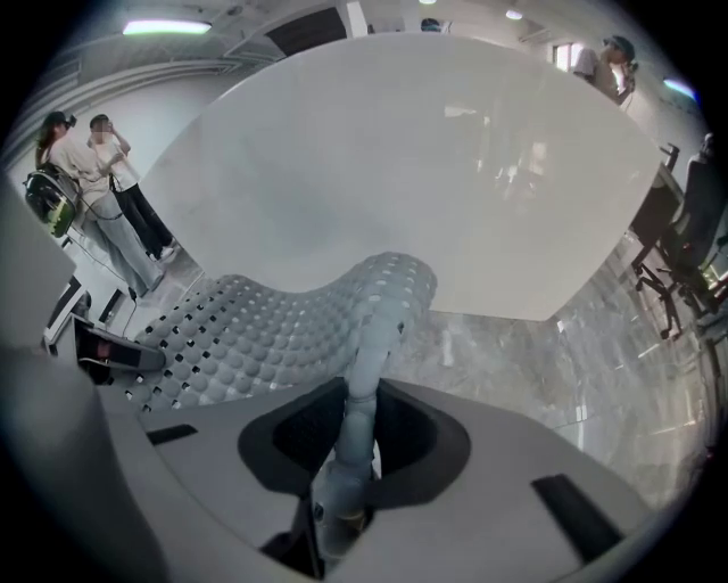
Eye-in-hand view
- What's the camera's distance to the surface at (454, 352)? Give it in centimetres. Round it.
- 40 centimetres.
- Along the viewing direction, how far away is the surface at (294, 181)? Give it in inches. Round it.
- 11 inches.
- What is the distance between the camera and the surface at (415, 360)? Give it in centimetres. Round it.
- 41 centimetres.
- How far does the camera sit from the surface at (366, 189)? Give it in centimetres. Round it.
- 27 centimetres.
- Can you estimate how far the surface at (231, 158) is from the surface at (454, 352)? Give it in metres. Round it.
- 0.68 metres.
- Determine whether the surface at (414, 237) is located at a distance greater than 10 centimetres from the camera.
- Yep.
